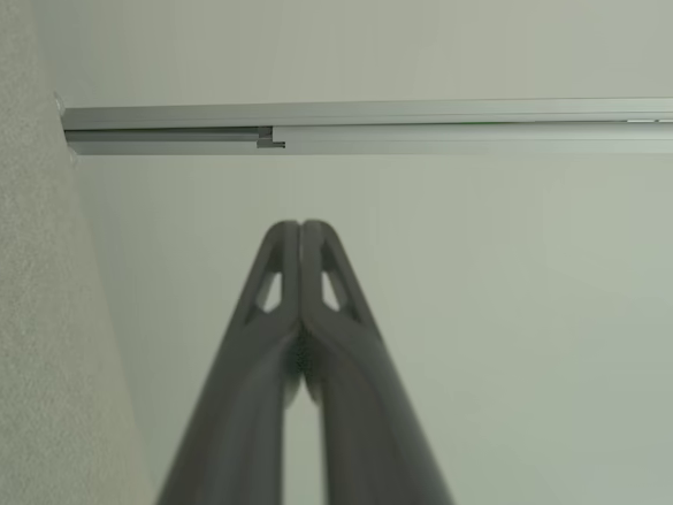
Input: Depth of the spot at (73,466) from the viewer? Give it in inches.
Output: Approx. 14.2 in
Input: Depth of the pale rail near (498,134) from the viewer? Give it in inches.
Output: Approx. 27.1 in
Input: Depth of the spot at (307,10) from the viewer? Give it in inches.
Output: Approx. 23.3 in
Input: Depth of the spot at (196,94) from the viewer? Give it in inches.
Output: Approx. 25.1 in
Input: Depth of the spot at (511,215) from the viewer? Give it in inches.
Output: Approx. 29.6 in
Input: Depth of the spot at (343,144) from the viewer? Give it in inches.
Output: Approx. 27.2 in
